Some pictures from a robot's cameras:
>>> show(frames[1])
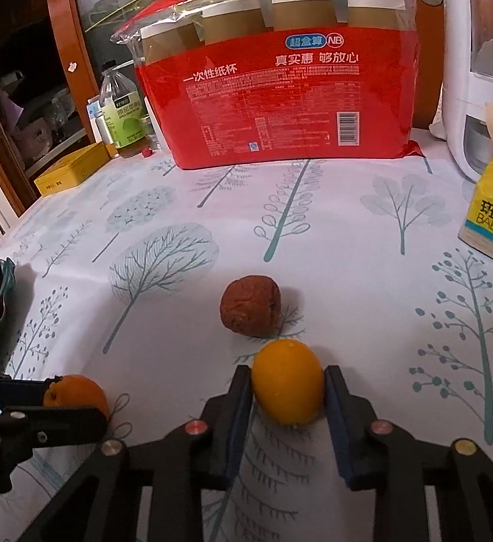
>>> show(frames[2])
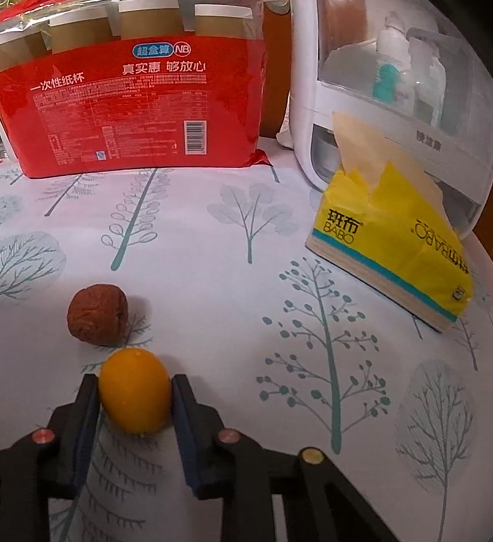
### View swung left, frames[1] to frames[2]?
No

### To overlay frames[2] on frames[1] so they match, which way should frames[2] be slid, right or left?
Right

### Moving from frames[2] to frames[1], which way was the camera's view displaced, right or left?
Left

